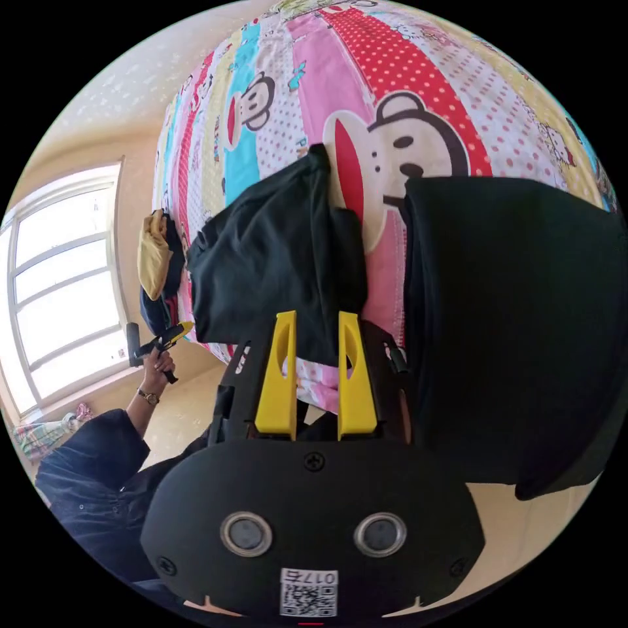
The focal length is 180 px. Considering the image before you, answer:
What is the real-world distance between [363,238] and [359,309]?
0.086m

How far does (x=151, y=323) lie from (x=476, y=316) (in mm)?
1061

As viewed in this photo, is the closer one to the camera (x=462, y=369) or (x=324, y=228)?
(x=462, y=369)

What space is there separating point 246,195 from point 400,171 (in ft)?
0.769

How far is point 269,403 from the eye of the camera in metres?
0.066

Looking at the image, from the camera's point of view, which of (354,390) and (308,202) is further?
(308,202)

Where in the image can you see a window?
(58,288)

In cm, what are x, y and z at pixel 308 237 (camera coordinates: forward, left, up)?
(21.2, 0.8, 10.0)

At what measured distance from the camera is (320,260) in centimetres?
19.6

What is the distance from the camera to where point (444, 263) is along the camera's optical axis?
0.358 ft

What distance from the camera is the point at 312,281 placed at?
223 millimetres

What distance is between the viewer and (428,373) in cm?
13.3

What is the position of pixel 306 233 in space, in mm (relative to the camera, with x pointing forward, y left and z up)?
(212, 11, 107)

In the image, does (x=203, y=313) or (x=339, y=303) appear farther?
(x=203, y=313)

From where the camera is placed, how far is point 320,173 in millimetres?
194

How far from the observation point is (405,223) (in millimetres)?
170

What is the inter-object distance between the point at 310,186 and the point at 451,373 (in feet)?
0.860

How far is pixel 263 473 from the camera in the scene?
0.132 ft
